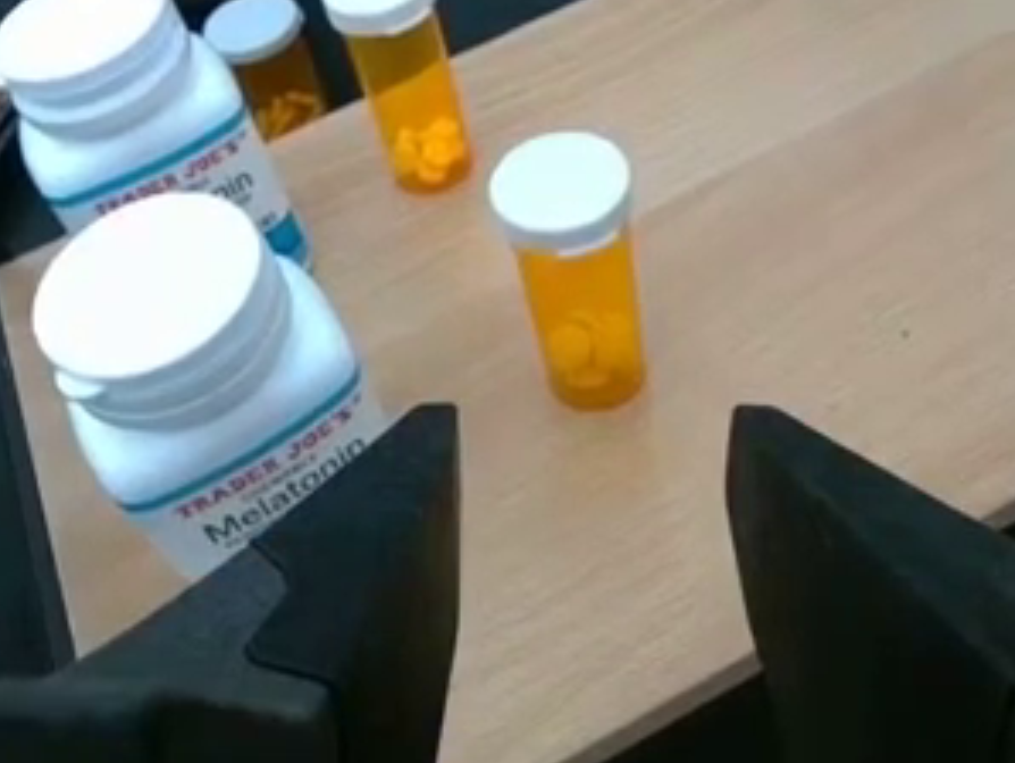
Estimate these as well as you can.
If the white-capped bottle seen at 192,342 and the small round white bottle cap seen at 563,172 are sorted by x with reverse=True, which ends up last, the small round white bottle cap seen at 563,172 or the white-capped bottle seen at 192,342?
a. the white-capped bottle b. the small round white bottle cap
a. the white-capped bottle
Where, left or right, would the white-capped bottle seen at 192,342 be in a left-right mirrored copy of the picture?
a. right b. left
a. right
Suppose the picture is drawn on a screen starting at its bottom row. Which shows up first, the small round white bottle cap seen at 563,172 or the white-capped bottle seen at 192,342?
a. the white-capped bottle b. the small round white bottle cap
a. the white-capped bottle
